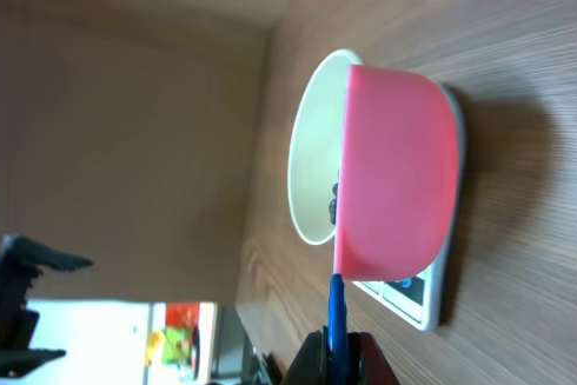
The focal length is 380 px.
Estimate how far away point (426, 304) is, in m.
0.319
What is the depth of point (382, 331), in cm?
41.0
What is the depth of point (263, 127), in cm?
97.3
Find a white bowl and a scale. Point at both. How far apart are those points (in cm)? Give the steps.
White bowl: at (318, 123), depth ≈ 39.6 cm
Scale: at (410, 296), depth ≈ 34.0 cm
Offset in the image plane ≈ 18.8 cm
Depth offset = 39.6 − 34.0 = 5.6 cm
Total distance = √(offset in the image plane² + depth offset²) = √(18.8² + 5.6²) = 19.6 cm
